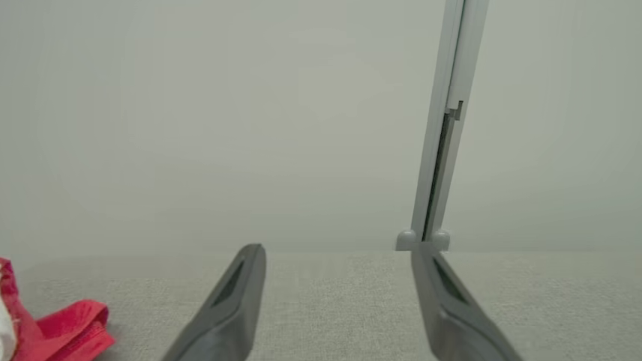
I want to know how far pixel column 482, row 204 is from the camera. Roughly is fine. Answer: about 0.74 m
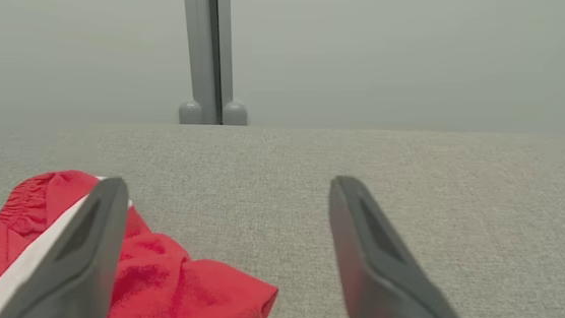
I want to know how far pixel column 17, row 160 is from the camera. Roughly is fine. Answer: about 0.41 m
